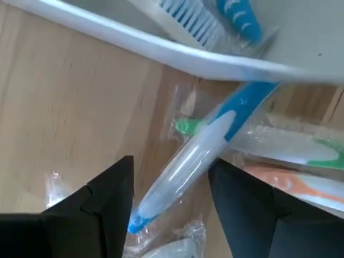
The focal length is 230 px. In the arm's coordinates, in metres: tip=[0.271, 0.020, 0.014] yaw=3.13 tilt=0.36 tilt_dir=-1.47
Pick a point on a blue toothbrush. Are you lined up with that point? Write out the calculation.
Blue toothbrush: at (207, 155)
Where the gripper would land: (172, 171)
Gap right in the picture ≈ 0.014 m
Gap up in the picture ≈ 0.009 m
Picture right, in the arm's axes = (cos(yaw), sin(yaw)) = (cos(3.13), sin(3.13)) = (-1.000, 0.012)
Picture up, in the arm's axes = (-sin(yaw), cos(yaw)) = (-0.012, -1.000)
Move = gap right × picture right + gap up × picture up = 0.014 × (-1.000, 0.012) + 0.009 × (-0.012, -1.000) = (-0.014, -0.009) m
Target = tip + move = (0.271, 0.020) + (-0.014, -0.009) = (0.257, 0.011) m
Distance to move = √((-0.014)² + (-0.009)²) = 0.017 m
Lined up (within 0.02 m)? 0.017 < 0.02, so yes
